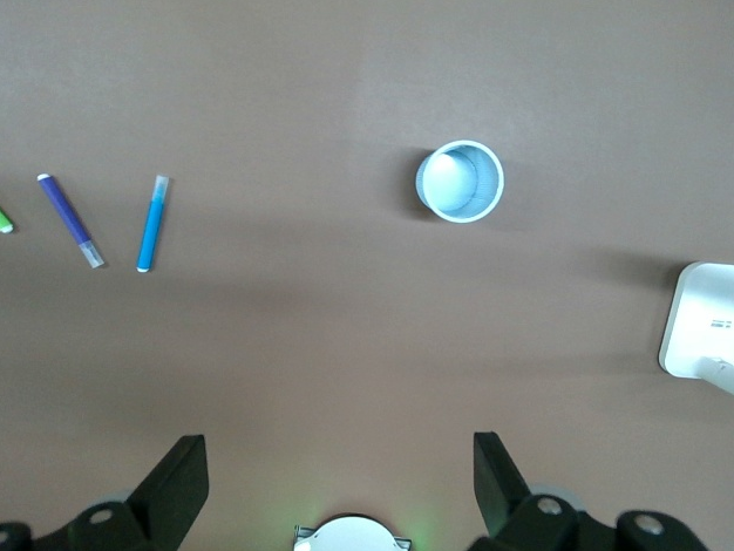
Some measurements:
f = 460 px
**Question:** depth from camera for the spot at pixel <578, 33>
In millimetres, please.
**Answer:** By my estimate, the spot at pixel <578, 33> is 550 mm from the camera.

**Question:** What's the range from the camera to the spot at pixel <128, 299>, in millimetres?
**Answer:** Along the camera's viewing axis, the spot at pixel <128, 299> is 629 mm out.

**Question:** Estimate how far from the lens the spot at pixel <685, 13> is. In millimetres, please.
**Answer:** The z-distance from the camera to the spot at pixel <685, 13> is 545 mm.

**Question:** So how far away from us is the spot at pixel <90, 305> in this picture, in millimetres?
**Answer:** The photo places the spot at pixel <90, 305> at a depth of 631 mm.

